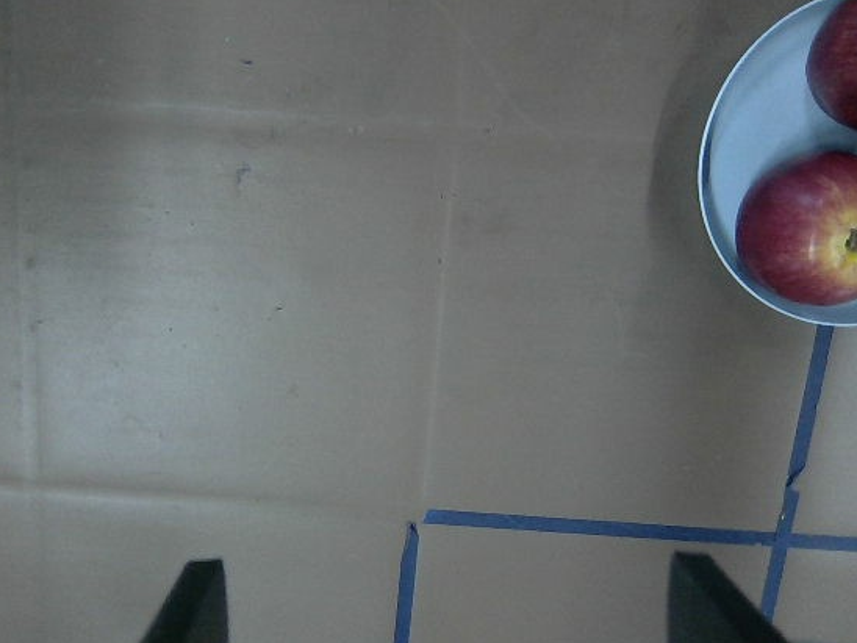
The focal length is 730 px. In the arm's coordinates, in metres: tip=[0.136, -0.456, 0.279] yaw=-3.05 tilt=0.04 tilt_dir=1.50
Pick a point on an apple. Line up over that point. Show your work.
Apple: pixel (812, 218)
Where the gripper would land: (415, 342)
Offset right in the image ~ 0.193 m
Offset up in the image ~ 0.071 m
Image right, in the arm's axes = (cos(yaw), sin(yaw)) = (cos(-3.05), sin(-3.05)) = (-0.996, -0.091)
Image up, in the arm's axes = (-sin(yaw), cos(yaw)) = (0.091, -0.996)
Move = offset right * image right + offset up * image up = 0.193 * (-0.996, -0.091) + 0.071 * (0.091, -0.996) = (-0.186, -0.088) m
New position = tip + move = (0.136, -0.456) + (-0.186, -0.088) = (-0.050, -0.544) m
Distance to move = sqrt((-0.186)**2 + (-0.088)**2) = 0.206 m
Lined up before moving (within 0.02 m)? 0.206 >= 0.02, so no
